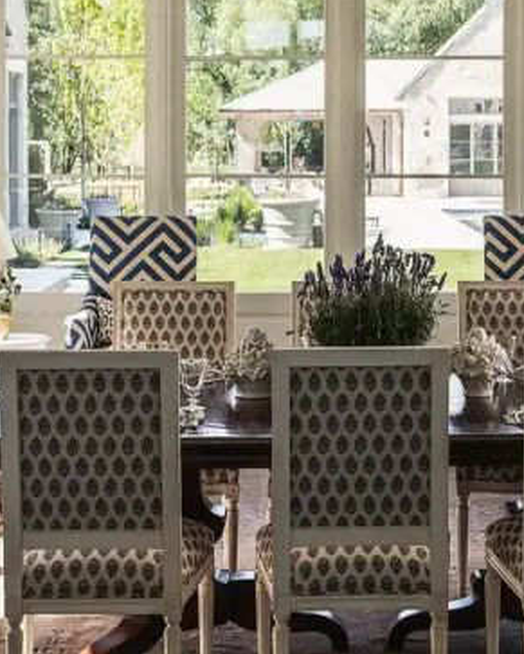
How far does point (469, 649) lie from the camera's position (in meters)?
4.16

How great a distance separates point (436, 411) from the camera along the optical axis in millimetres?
3272

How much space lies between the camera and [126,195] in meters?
7.16

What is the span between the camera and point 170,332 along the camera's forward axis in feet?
16.9

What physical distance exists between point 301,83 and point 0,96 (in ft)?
5.00

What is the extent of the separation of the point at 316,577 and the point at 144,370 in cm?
65

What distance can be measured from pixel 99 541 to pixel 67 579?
14 cm

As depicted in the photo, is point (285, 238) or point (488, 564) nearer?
point (488, 564)

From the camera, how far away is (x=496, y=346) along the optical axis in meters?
3.97

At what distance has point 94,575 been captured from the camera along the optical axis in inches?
135

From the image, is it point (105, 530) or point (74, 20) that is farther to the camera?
point (74, 20)

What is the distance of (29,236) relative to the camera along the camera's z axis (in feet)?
23.6

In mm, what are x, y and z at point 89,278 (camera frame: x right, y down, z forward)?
(-820, -235, 6715)

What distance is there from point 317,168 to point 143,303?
2.16m

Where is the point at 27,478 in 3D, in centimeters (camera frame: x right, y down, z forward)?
(-54, 35, 334)

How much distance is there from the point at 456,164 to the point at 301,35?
3.39 ft

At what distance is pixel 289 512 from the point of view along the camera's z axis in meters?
3.35

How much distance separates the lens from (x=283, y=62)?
23.1 ft

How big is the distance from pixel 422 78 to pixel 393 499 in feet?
13.4

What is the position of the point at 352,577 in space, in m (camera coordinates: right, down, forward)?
(0.22, 0.59, 3.39)

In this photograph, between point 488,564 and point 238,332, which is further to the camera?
point 238,332
